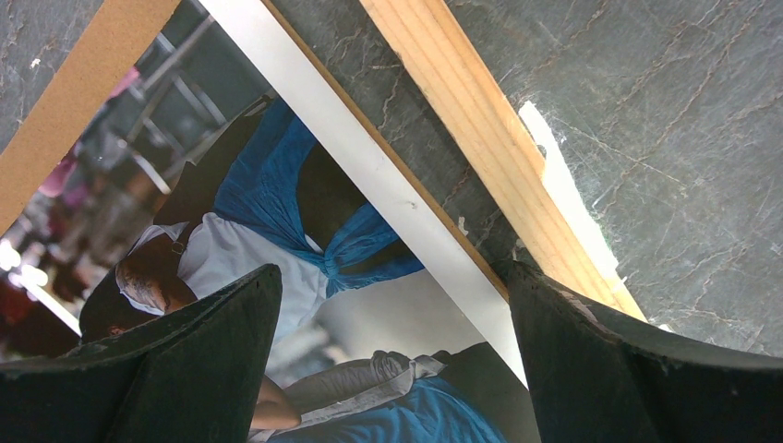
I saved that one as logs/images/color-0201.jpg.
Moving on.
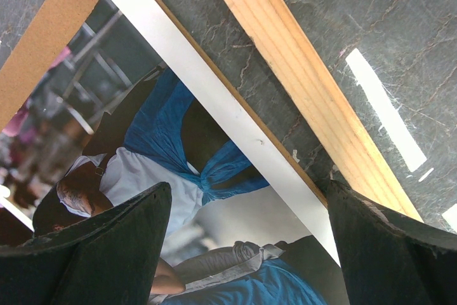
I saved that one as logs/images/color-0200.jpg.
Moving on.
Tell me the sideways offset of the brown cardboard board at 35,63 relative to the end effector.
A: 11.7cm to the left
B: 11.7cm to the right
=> A
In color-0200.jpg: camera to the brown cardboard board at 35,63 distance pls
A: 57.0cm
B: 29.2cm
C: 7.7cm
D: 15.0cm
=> D
